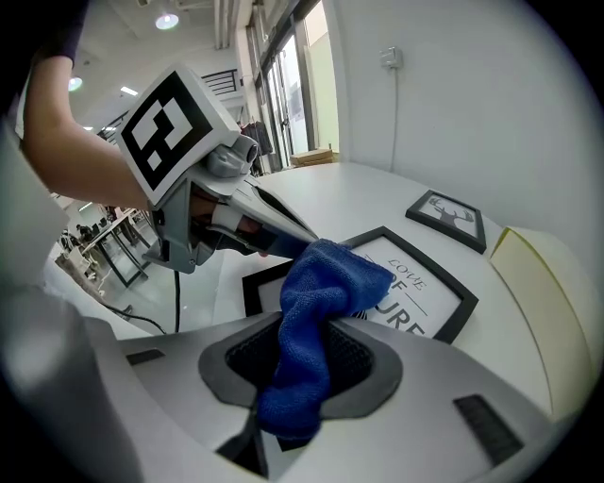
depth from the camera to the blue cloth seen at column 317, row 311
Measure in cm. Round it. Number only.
9
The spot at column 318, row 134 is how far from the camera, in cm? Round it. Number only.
150
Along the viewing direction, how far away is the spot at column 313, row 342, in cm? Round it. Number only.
8
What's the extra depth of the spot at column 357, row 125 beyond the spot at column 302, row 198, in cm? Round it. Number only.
27
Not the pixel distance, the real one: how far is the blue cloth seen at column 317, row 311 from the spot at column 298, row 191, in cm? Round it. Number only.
37
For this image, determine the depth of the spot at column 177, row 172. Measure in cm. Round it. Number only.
6
